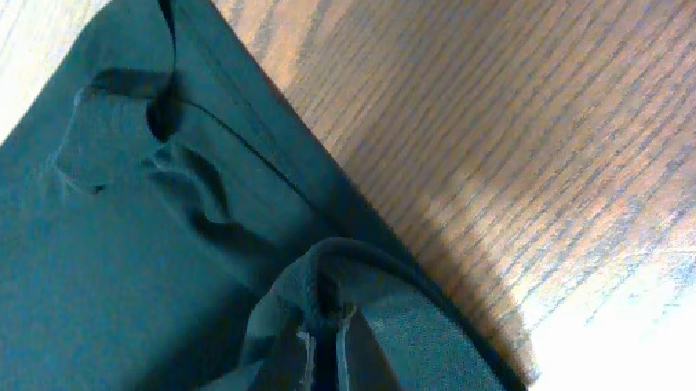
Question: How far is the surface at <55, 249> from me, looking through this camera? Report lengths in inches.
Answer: About 10.3 in.

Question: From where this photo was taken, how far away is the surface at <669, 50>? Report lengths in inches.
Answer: 5.2 in, roughly.

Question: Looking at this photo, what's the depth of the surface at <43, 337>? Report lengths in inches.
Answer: Around 10.8 in.

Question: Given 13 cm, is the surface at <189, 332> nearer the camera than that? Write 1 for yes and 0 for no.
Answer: 0

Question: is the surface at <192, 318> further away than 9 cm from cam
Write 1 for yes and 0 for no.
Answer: 1

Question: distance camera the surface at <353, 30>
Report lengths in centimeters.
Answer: Roughly 17.4 cm.

